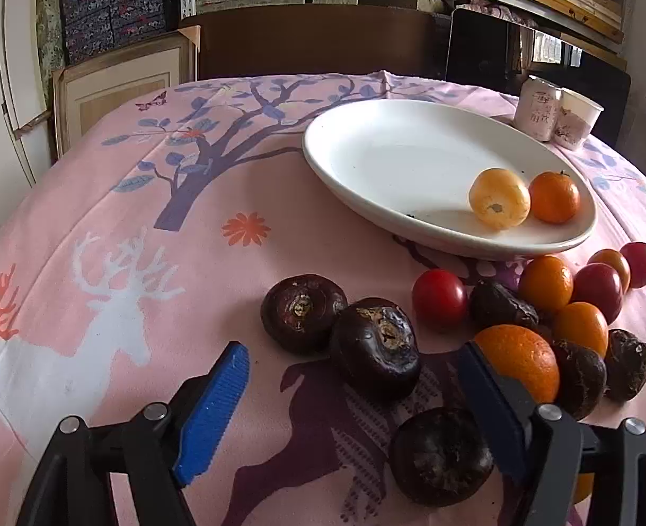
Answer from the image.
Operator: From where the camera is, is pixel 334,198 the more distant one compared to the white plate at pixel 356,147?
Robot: No
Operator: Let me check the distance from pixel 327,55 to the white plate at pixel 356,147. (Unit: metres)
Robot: 0.902
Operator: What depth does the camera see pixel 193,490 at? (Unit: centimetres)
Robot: 10.3
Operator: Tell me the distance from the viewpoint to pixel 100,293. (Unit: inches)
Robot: 6.7
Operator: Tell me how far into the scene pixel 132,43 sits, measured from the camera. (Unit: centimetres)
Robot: 86.3
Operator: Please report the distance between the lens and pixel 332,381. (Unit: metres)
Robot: 0.143
